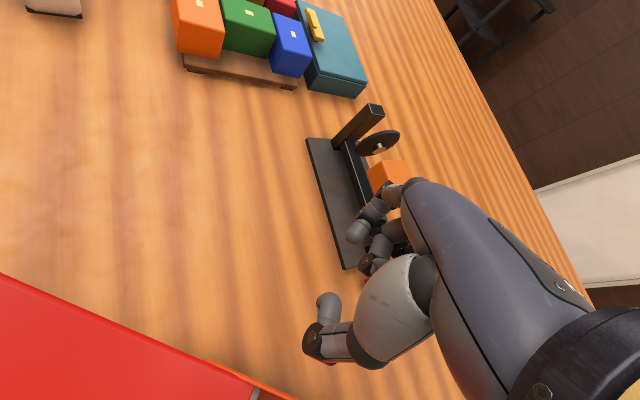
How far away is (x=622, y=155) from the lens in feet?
5.912

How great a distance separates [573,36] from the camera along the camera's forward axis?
1954 millimetres

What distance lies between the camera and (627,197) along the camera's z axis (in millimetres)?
1688

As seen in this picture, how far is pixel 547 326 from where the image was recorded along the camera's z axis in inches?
2.39

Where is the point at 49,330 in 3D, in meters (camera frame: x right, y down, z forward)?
(-0.155, 0.075, 0.148)

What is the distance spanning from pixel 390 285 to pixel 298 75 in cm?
44.0

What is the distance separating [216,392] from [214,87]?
371mm

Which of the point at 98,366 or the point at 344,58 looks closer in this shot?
the point at 98,366

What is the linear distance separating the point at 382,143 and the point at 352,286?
212 mm

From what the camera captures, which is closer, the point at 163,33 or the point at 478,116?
the point at 163,33

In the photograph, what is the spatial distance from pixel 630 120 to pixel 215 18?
267.8 centimetres

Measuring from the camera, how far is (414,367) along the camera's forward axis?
380 millimetres

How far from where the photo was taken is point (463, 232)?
0.090m

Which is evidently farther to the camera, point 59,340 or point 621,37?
point 621,37

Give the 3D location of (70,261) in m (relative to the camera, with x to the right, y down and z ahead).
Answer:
(-0.224, 0.055, 0.232)

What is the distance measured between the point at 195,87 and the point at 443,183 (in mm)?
544

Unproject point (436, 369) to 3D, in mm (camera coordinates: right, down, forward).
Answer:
(180, 261, 399)

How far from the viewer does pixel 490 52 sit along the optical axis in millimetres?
2177

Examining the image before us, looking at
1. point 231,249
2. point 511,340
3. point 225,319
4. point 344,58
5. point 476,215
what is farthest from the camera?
point 344,58

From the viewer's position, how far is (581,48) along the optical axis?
75.78 inches

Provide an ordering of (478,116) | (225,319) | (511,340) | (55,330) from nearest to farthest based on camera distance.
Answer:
(511,340), (55,330), (225,319), (478,116)

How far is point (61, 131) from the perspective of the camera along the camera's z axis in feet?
0.869

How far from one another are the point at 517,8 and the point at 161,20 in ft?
9.839
